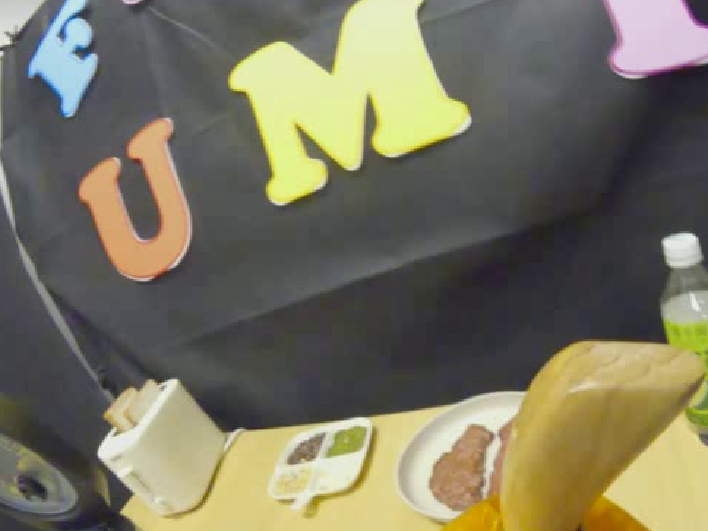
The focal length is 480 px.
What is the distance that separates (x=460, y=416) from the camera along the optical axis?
0.554 m

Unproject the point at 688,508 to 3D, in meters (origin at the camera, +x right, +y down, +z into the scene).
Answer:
(0.259, 0.234, 0.264)

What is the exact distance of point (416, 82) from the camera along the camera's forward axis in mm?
651

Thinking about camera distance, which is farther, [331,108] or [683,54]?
[331,108]

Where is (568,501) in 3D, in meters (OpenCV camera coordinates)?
(0.042, 0.058, 0.082)

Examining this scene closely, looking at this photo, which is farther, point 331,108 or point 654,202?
point 331,108

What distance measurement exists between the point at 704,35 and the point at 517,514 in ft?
2.232

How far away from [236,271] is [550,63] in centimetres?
65.1

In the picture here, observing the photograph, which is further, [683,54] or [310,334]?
[310,334]

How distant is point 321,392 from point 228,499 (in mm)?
307

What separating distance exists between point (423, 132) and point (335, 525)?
0.610 m

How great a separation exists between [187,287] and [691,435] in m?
0.886

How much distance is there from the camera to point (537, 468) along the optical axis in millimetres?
83

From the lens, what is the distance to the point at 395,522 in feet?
1.461

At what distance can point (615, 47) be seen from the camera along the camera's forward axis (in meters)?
0.499

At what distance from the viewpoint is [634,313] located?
0.601m

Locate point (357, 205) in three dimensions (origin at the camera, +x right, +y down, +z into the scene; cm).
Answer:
(0.2, -10.6, 74.0)

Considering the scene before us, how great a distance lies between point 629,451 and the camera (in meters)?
0.074

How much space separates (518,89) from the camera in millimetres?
584

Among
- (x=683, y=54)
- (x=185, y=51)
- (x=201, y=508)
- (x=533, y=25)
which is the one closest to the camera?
(x=683, y=54)

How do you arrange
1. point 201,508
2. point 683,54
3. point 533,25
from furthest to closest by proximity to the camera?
point 201,508
point 533,25
point 683,54

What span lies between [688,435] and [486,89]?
1.849ft

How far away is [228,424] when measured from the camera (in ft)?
3.239
